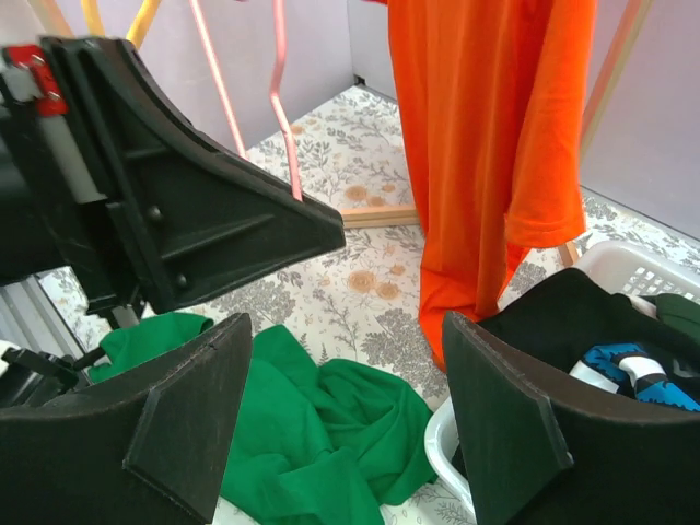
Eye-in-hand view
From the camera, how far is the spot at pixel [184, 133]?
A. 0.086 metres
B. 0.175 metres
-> B
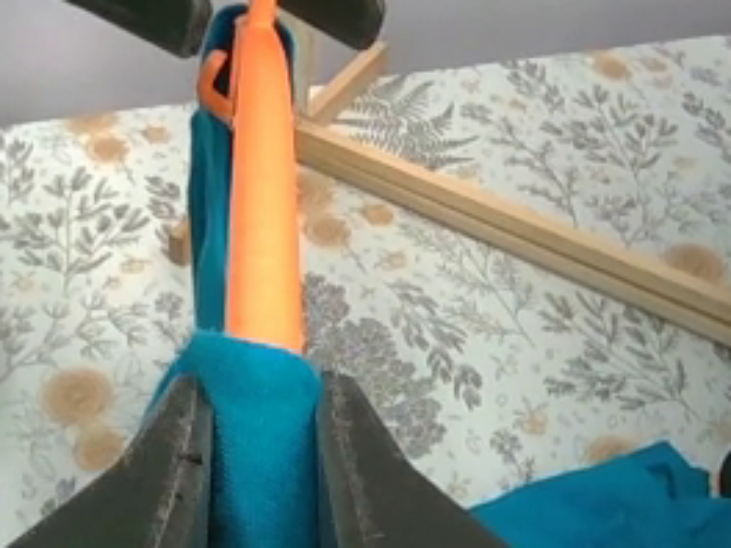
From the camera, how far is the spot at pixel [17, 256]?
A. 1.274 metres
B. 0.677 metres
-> B
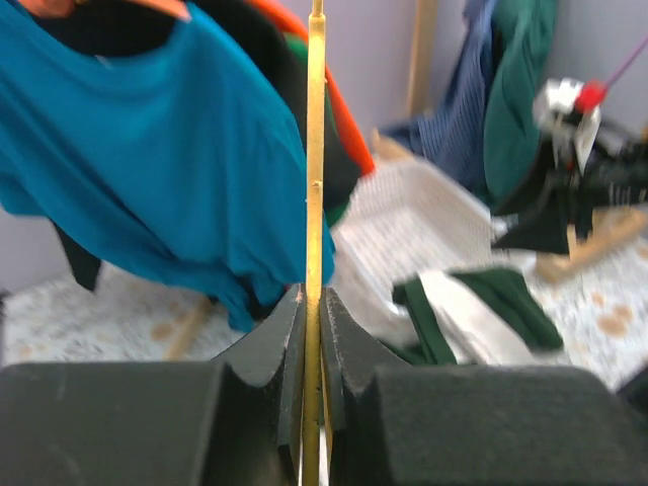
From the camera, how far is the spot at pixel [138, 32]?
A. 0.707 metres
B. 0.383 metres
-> B
